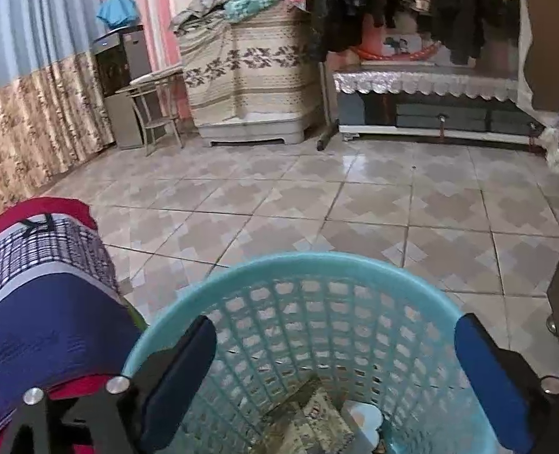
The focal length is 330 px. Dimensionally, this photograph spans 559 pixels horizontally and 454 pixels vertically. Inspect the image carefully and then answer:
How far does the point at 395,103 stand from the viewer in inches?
64.14

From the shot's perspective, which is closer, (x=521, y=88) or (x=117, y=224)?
(x=521, y=88)

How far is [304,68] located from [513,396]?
193.2 cm

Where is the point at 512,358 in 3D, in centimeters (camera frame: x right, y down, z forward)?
(6.3, 3.7, 7.0)

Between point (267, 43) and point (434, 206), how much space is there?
1220mm

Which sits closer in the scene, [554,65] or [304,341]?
[304,341]

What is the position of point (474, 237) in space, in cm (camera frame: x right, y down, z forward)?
(64.2, 3.6, 97.2)

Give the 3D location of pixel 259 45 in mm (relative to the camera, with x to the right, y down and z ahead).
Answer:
(-141, -985, 1630)

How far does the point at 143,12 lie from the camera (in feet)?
7.264

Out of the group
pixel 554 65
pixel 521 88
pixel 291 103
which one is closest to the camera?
pixel 554 65

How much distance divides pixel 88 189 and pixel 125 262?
114.0cm

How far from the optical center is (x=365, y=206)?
1250 millimetres

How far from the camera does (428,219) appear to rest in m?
1.101

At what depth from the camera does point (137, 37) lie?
7.424 ft

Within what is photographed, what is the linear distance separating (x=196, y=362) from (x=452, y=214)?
1.210 metres

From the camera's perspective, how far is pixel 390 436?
317 millimetres

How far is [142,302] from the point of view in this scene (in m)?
1.011

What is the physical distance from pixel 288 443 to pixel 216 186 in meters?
1.442

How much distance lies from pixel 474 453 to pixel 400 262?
0.864 metres

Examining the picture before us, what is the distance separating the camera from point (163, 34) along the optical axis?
229.0 centimetres

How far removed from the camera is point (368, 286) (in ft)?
0.856

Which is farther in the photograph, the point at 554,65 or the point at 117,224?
the point at 117,224

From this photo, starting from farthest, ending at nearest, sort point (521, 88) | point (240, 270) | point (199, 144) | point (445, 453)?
point (199, 144) → point (521, 88) → point (240, 270) → point (445, 453)
